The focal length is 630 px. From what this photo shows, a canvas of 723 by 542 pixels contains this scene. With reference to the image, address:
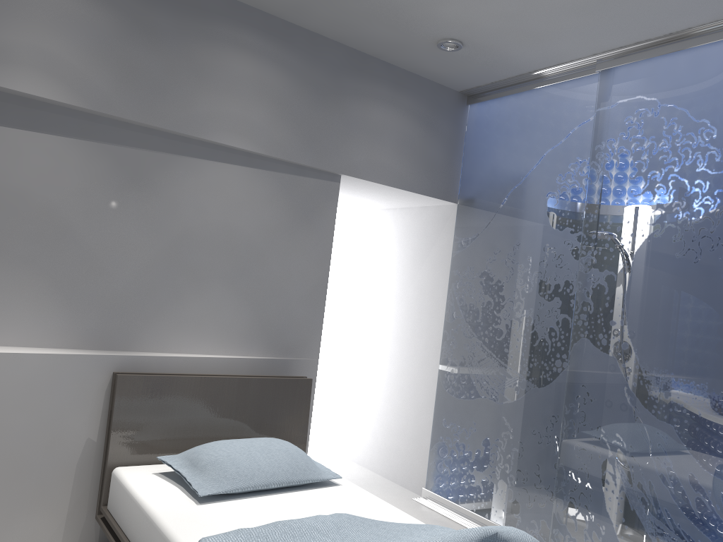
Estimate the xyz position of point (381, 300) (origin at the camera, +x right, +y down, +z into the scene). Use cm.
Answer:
(16, 23, 484)

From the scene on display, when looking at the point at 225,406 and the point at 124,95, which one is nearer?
the point at 124,95

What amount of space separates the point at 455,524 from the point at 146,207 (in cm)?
255

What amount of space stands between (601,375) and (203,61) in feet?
8.43

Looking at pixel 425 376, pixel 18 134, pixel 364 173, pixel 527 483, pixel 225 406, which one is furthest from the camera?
pixel 425 376

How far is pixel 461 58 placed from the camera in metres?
3.67

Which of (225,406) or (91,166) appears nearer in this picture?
(91,166)

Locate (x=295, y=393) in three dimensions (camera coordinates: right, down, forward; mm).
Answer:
(-353, 655, 3350)

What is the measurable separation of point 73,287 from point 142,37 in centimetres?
122

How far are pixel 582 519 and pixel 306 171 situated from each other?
2.37 metres

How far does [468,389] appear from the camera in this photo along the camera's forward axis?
397cm

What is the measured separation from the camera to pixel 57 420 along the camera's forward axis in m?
2.74

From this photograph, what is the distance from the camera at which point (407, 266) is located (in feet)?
15.2

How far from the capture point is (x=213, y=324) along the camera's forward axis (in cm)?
330

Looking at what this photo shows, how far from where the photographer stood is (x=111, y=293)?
9.84ft

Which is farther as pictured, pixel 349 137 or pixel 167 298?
pixel 349 137

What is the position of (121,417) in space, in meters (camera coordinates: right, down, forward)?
(-1.09, 0.66, 2.83)

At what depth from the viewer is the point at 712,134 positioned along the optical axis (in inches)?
113

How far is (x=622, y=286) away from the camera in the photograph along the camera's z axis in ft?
10.4

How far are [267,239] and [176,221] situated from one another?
52cm

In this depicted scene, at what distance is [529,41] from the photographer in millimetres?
3331

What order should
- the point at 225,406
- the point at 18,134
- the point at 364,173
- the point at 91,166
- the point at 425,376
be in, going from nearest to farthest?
the point at 18,134 → the point at 91,166 → the point at 225,406 → the point at 364,173 → the point at 425,376

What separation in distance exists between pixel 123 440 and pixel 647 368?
247 cm
